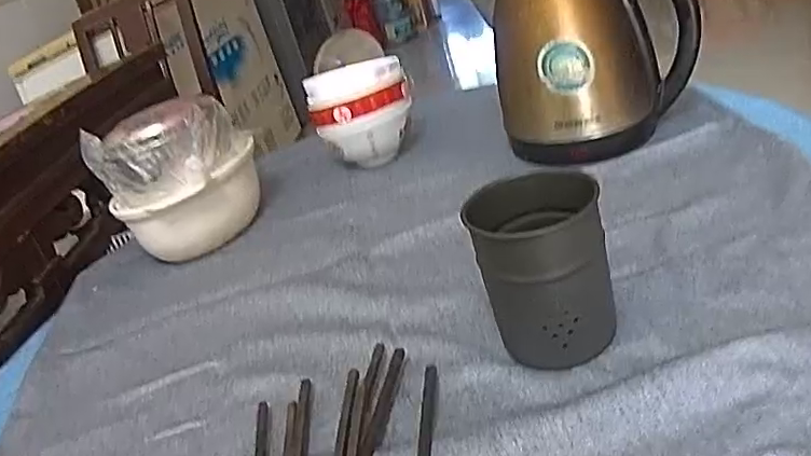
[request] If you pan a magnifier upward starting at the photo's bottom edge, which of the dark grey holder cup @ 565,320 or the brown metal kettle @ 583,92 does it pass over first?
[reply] the dark grey holder cup
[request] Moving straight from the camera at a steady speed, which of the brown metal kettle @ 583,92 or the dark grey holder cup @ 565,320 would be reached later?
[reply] the brown metal kettle
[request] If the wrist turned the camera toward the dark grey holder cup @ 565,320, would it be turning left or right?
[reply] right
